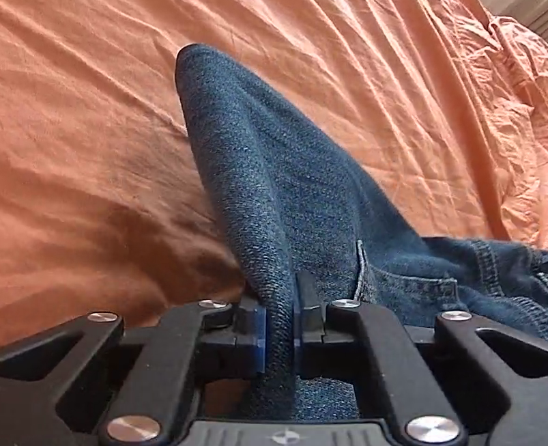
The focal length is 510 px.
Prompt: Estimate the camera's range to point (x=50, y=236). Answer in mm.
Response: Estimated at 195 mm.

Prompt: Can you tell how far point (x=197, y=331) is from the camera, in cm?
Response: Maybe 9.6 cm.

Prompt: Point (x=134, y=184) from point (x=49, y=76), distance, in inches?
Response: Roughly 2.8 in in a straight line.

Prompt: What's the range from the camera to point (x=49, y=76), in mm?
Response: It's 229 mm away.

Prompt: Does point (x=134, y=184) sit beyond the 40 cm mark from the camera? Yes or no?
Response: No

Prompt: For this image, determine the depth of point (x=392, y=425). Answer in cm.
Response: 6.6 cm from the camera.

